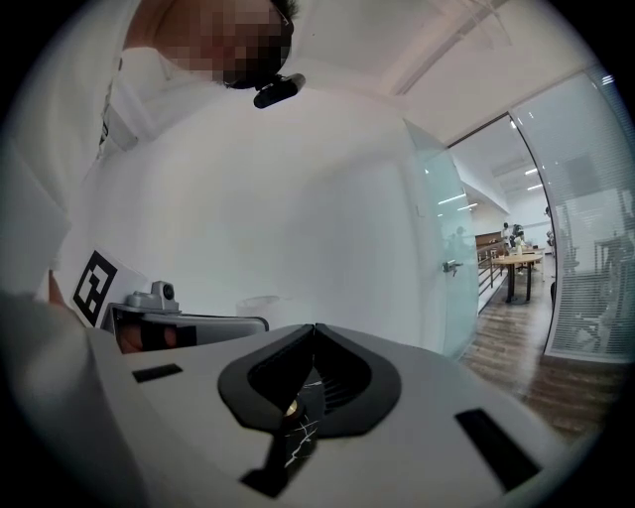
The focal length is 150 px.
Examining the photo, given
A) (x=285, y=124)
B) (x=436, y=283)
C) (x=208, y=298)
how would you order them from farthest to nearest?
(x=436, y=283), (x=285, y=124), (x=208, y=298)

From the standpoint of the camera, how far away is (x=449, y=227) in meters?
1.10

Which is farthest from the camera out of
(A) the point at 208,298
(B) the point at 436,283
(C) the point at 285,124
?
(B) the point at 436,283

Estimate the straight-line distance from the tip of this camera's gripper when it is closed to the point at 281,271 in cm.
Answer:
61.2

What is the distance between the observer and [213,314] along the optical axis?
0.58 meters

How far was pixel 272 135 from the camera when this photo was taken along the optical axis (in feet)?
2.36

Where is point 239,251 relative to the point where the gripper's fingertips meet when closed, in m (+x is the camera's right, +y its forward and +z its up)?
(-0.359, 0.539, 0.054)

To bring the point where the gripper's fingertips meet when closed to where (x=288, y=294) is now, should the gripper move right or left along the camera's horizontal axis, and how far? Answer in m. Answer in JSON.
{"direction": "left", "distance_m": 0.139}

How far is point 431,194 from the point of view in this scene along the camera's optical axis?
107.2 cm

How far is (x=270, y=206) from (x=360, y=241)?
1.711 feet

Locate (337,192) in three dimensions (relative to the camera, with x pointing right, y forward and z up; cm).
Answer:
(10.9, 81.6, 33.5)

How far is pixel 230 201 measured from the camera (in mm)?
646

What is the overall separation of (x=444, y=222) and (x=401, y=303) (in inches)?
33.08

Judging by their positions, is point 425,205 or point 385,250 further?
point 425,205

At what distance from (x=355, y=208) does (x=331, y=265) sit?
0.36m

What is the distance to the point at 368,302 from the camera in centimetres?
82.2

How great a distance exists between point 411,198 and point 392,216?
289 millimetres

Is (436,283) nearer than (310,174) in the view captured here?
No

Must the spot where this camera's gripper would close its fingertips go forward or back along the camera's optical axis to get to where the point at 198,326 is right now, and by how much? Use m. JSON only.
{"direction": "back", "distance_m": 0.019}

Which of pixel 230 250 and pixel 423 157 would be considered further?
pixel 423 157

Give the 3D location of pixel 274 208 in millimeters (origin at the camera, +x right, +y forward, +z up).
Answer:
(-218, 705, 211)

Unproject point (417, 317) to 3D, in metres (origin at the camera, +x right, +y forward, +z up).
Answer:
(0.729, 0.942, -0.484)

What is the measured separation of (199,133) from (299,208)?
0.77 metres

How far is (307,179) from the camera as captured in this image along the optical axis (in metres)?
0.77

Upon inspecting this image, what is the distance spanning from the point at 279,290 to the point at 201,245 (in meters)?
0.43

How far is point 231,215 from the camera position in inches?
25.39

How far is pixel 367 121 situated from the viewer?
95.0 centimetres
